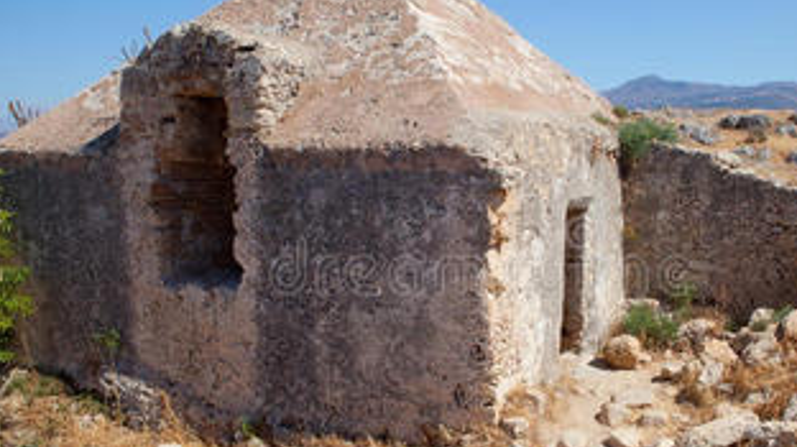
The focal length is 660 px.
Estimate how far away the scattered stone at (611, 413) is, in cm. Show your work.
Endpoints: (595, 414), (630, 414)
True span ≈ 28.0 cm
Span in pixels = 630 - 595 = 35 px
Depth = focal length · true span / span in pixels = 660 · 28.0 / 35 = 528.0 cm
